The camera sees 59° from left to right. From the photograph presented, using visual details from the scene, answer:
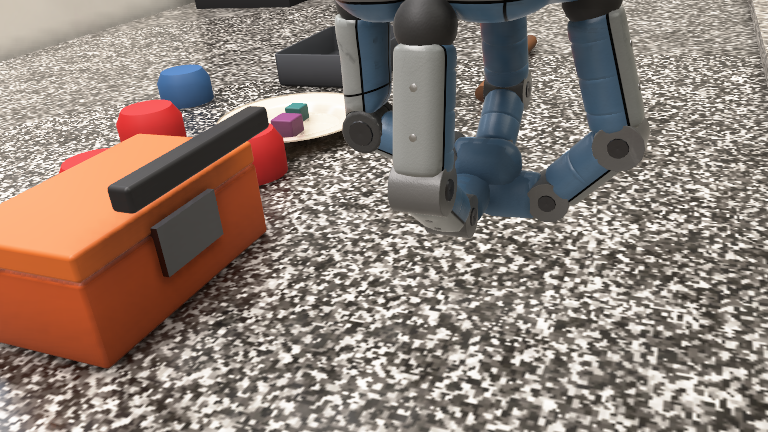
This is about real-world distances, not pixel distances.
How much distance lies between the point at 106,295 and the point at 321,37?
0.716 m

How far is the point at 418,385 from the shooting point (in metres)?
0.369

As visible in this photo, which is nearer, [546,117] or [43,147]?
[546,117]

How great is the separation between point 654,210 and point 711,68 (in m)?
0.412

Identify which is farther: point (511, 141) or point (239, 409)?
point (239, 409)

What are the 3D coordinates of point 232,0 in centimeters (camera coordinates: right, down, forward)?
(-35.3, -50.3, 159.2)

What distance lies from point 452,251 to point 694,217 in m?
0.184

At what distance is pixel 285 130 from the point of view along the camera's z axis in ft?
2.385

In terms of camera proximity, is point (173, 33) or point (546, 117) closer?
point (546, 117)

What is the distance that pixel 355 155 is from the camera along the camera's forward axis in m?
0.683

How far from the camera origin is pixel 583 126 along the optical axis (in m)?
0.699

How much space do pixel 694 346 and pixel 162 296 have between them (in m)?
0.321

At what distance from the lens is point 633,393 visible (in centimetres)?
34.9

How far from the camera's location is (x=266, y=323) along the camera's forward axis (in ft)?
1.423

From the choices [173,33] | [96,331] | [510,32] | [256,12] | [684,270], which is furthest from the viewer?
[256,12]

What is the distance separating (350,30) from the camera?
211mm

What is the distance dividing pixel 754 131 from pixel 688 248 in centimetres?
24.9

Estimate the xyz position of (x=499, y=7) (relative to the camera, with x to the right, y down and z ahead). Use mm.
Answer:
(27, -49, 161)

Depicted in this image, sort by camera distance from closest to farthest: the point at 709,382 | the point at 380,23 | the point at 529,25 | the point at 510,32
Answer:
the point at 380,23 < the point at 510,32 < the point at 709,382 < the point at 529,25

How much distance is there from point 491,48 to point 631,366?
21.3 centimetres

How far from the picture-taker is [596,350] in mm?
382

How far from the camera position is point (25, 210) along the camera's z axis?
43.2 centimetres

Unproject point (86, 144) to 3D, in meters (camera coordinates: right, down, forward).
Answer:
(-0.344, -0.083, 0.789)
